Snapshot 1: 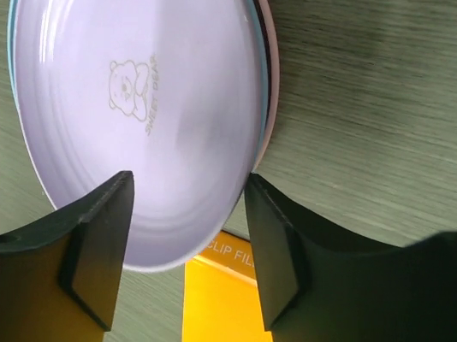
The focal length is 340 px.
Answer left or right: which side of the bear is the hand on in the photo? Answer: Right.
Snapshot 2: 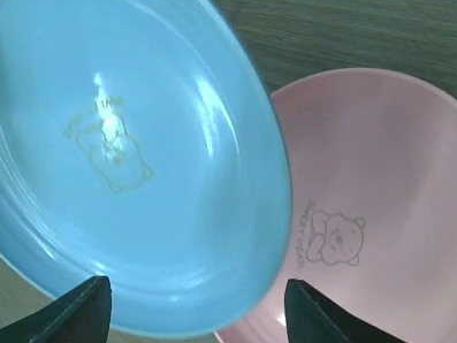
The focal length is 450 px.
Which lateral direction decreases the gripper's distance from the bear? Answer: Right.
